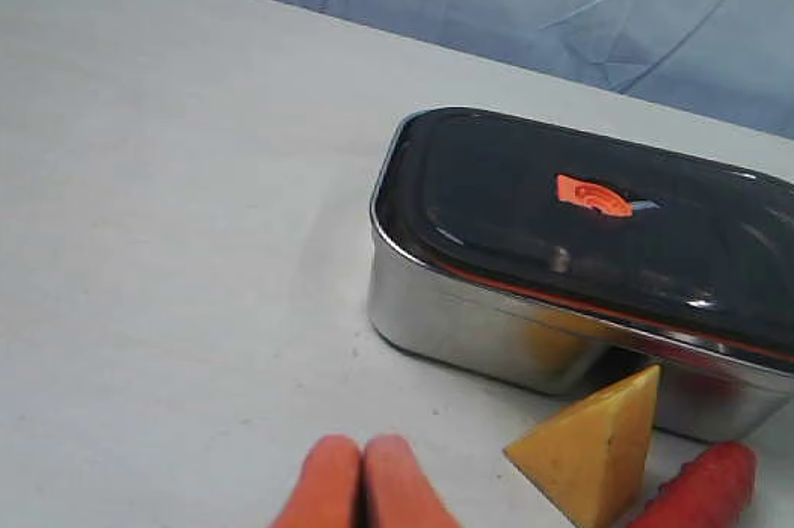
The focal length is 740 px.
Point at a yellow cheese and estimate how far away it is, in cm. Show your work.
Pixel: (584, 457)
Edge pixels: (548, 495), (656, 397)
Apparent size = sqrt((656 - 548)^2 + (495 - 397)^2) = 146 px
Real size ≈ 6.0 cm
Depth = focal length * real size / apparent size = 740 * 6.0 / 146 = 30.4 cm
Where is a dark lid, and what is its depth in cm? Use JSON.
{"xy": [658, 239], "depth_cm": 32.5}
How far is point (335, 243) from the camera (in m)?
0.413
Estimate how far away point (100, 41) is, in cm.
53.0
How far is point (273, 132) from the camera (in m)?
0.488
